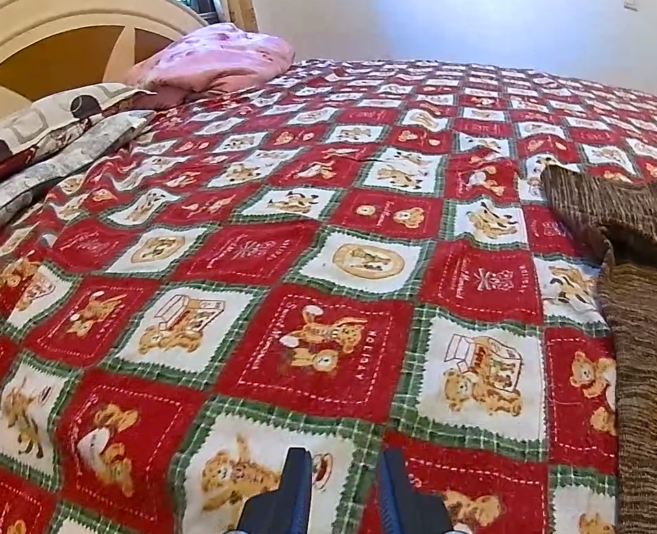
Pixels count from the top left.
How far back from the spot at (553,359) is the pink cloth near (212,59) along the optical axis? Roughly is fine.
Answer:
Approx. 0.93 m
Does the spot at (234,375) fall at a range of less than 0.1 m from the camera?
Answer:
No
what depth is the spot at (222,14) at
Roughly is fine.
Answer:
Approx. 1.65 m
